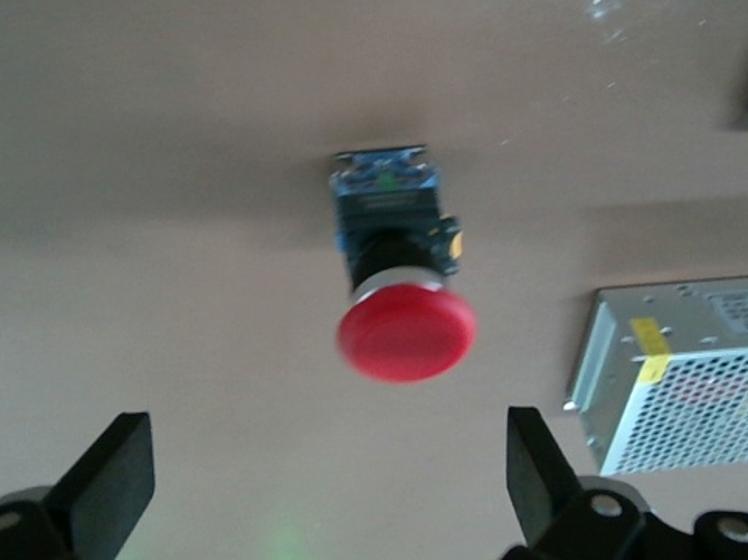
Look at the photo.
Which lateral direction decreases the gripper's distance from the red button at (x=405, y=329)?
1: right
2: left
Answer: 1
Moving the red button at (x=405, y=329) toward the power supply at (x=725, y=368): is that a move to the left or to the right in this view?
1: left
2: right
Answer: 2
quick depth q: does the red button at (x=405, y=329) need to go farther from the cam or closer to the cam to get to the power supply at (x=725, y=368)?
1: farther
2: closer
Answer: 1
